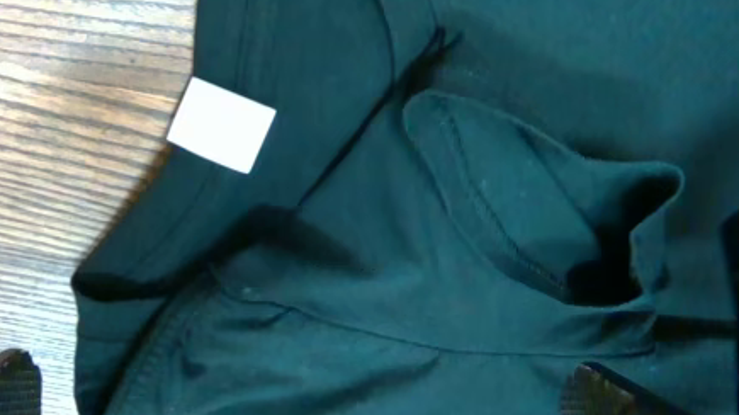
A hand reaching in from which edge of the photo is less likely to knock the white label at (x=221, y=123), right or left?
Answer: right
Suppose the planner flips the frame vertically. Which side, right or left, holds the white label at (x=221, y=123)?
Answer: left
